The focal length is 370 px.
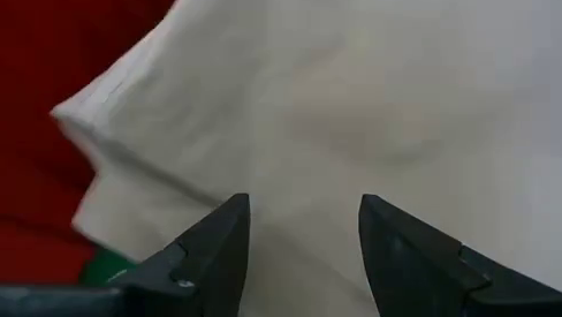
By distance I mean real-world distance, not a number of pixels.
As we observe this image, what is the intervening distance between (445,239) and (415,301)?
14 millimetres

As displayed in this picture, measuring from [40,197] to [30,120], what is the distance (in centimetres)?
4.6

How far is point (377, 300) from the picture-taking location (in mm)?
93

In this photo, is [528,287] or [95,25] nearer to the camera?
[528,287]

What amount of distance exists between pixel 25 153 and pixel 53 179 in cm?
2.8

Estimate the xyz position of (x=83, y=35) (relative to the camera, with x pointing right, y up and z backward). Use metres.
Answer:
(-0.115, 0.071, -0.206)

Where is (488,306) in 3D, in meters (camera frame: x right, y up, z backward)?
(0.029, -0.020, -0.054)

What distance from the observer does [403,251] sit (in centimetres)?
7.8

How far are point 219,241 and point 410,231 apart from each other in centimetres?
4.1

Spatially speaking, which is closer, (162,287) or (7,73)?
(162,287)

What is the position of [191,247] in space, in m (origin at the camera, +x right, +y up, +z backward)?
(-0.017, -0.017, -0.071)

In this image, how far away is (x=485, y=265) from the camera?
0.068 meters

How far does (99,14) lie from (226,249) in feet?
0.661

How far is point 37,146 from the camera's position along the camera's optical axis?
19.0 cm

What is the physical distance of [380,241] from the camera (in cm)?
8.9

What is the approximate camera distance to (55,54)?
18.9cm

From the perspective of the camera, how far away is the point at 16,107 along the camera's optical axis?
0.172 metres

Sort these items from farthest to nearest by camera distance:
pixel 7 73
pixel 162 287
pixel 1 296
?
pixel 7 73 → pixel 162 287 → pixel 1 296

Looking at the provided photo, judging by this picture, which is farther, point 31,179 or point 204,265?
point 31,179

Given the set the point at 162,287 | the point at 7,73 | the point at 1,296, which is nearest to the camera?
the point at 1,296

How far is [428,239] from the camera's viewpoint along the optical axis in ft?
0.256

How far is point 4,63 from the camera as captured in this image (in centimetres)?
16.0

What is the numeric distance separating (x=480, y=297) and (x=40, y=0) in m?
0.210
